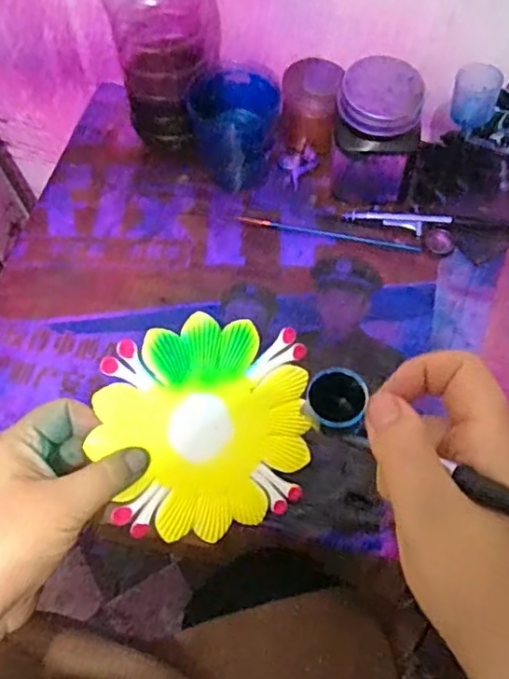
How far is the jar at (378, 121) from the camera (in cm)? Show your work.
Edges: (385, 55), (370, 204)
Physical span across the view ≈ 12.2 cm
Span in the image = √((385 − 370)² + (204 − 55)²) = 150 px
Focal length ≈ 620 px
Distance = focal length × physical span ÷ span in the image = 620 × 12.2 ÷ 150 = 50.4 cm
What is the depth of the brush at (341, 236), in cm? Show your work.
Edges: (237, 218), (422, 251)
Physical span across the view ≈ 15.7 cm
Span in the image = √((422 − 237)² + (251 − 218)²) = 188 px
Distance = focal length × physical span ÷ span in the image = 620 × 15.7 ÷ 188 = 51.8 cm
